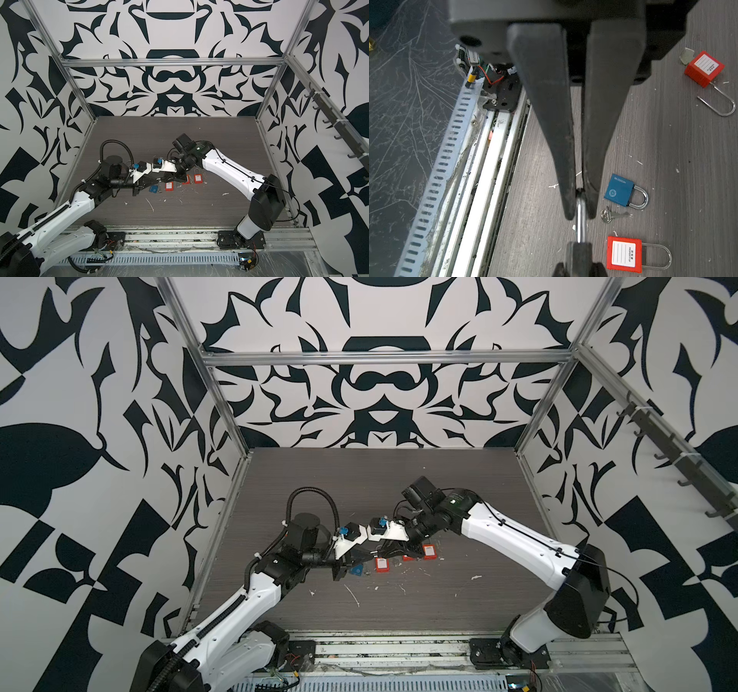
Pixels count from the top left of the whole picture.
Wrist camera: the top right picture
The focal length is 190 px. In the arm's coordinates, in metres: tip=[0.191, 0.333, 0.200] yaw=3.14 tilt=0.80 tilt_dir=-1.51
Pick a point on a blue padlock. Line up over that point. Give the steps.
Blue padlock: pixel (618, 192)
Where the gripper would land: (587, 246)
Offset right in the image ≈ 0.048 m
Offset up in the image ≈ 0.070 m
Image right, in the arm's axes = (cos(yaw), sin(yaw)) = (cos(3.14), sin(3.14)) = (-1.000, 0.002)
Image up, in the arm's axes = (-sin(yaw), cos(yaw)) = (-0.002, -1.000)
Move = offset right * image right + offset up * image up = 0.048 * (-1.000, 0.002) + 0.070 * (-0.002, -1.000) = (-0.048, -0.070) m
New position = tip + move = (0.191, 0.333) + (-0.048, -0.070) = (0.143, 0.263) m
Length of the move = sqrt((-0.048)^2 + (-0.070)^2) = 0.085 m
Already lined up (within 0.02 m)? 0.085 >= 0.02, so no
